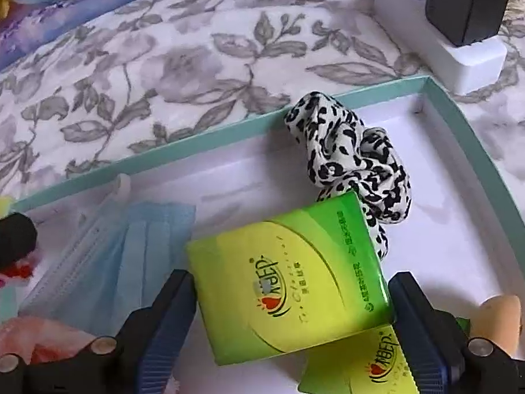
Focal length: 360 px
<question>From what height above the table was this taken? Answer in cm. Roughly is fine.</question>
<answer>18 centimetres</answer>
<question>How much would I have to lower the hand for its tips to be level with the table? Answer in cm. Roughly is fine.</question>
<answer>5 centimetres</answer>
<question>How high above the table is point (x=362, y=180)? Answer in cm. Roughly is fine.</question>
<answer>5 centimetres</answer>
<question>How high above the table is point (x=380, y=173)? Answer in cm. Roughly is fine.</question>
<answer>5 centimetres</answer>
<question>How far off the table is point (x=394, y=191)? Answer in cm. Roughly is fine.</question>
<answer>4 centimetres</answer>
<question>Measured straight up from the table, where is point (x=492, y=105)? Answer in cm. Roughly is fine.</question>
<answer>0 centimetres</answer>
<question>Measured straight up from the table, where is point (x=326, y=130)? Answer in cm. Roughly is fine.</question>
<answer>6 centimetres</answer>
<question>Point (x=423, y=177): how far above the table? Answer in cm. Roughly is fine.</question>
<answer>0 centimetres</answer>
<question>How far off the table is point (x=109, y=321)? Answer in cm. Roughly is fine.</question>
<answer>4 centimetres</answer>
